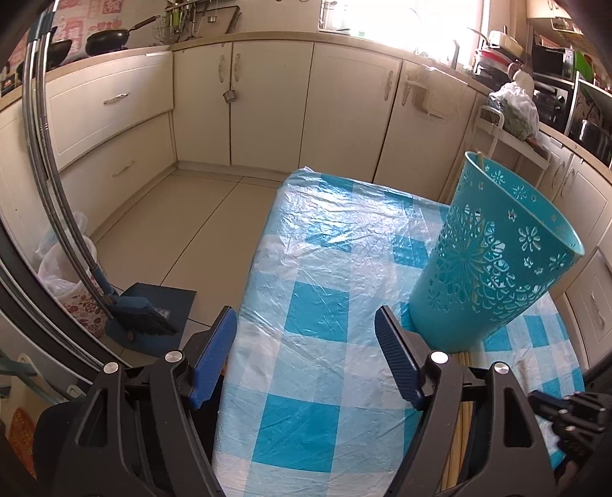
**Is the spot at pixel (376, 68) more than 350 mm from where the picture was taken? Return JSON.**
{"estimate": true}

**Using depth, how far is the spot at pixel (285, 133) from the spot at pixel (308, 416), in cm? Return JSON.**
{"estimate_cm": 108}

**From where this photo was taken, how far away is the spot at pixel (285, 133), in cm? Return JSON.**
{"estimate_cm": 100}

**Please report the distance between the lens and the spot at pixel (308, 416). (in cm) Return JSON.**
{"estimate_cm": 14}

